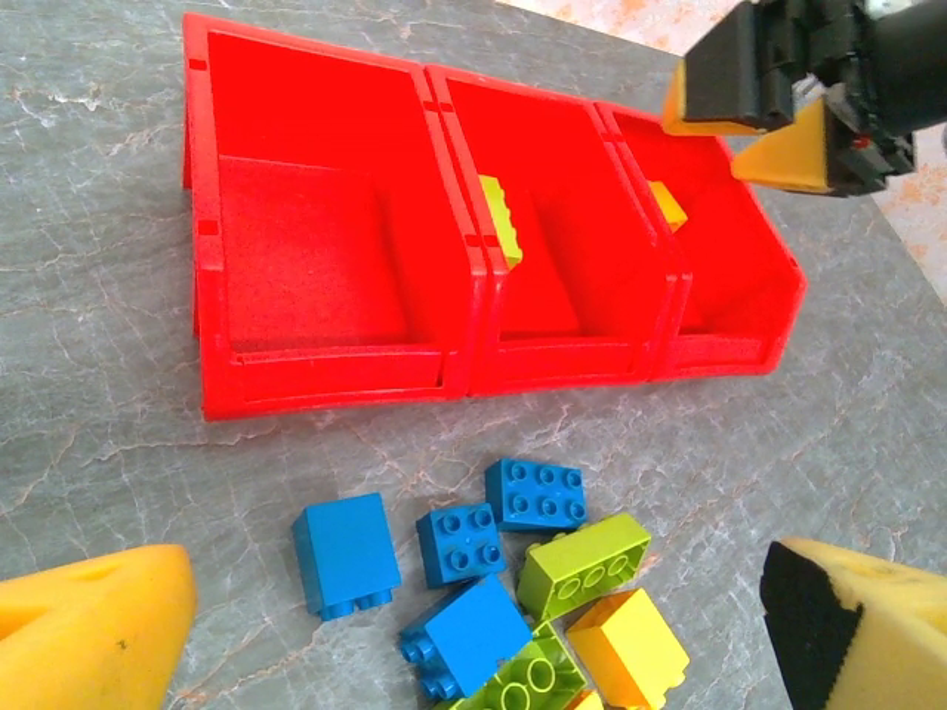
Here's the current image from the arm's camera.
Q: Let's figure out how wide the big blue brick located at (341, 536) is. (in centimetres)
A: 3.8 centimetres
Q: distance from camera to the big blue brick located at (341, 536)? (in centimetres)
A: 23.1 centimetres
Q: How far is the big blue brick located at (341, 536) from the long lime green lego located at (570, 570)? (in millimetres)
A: 104 millimetres
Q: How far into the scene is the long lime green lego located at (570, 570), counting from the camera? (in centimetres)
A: 26.0 centimetres
